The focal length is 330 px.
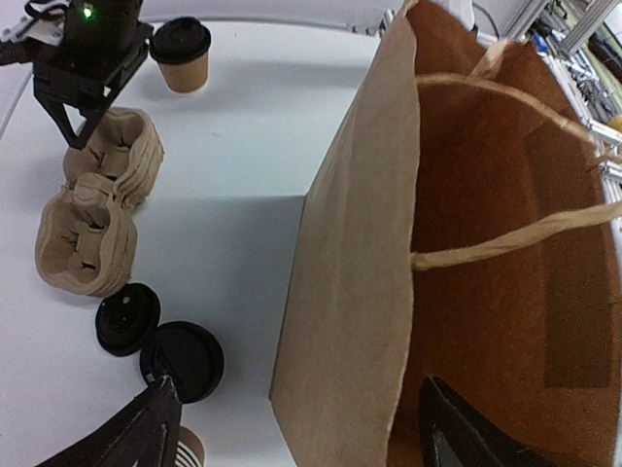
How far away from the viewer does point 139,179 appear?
0.330m

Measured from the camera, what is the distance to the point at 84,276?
29.0 centimetres

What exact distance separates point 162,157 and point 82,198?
12.4cm

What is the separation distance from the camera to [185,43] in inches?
14.69

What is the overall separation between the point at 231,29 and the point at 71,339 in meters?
0.566

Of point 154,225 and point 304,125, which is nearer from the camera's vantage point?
point 154,225

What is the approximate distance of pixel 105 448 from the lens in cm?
5.1

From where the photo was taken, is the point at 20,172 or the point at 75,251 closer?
the point at 75,251

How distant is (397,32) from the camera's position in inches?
5.70

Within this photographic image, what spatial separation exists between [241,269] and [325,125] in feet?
0.800

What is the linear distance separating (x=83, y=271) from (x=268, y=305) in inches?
8.46

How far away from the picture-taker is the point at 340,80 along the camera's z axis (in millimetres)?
514

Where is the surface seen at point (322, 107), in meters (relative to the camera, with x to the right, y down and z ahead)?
(0.031, -0.185, 0.488)

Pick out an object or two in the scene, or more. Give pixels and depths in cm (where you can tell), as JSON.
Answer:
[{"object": "bag wall", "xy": [355, 292]}, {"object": "lidded cup", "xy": [181, 53], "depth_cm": 37.4}]

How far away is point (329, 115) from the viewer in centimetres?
48.4

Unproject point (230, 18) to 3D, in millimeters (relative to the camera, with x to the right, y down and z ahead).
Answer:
(-144, -422, 567)

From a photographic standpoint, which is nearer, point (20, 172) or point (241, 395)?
point (241, 395)

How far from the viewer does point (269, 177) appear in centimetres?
43.4
